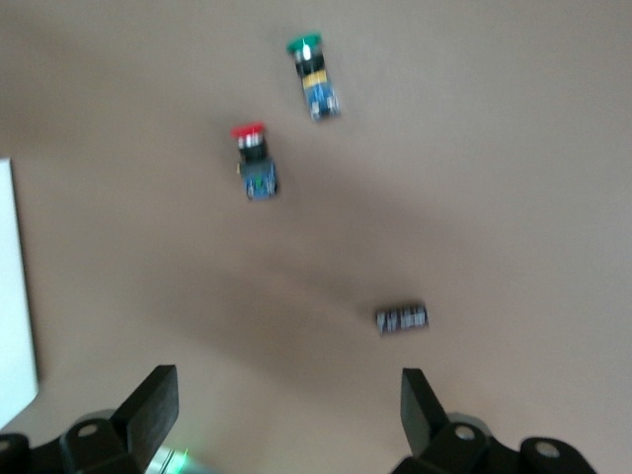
Question: Could you figure out which of the red button at [256, 158] and the spot at [357, 449] is farther away?
Answer: the spot at [357, 449]

Question: Compute the depth of the spot at [220, 150] in camera coordinates. [cm] Roughly is fine.
Answer: 44 centimeters

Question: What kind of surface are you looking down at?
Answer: A plain, smooth beige surface

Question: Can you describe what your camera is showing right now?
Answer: I see two small push-button-like parts, one with a green cap and one with a red cap, along with a small dark and grey ridged block and the edge of a white object, with my black gripper fingers at the bottom.

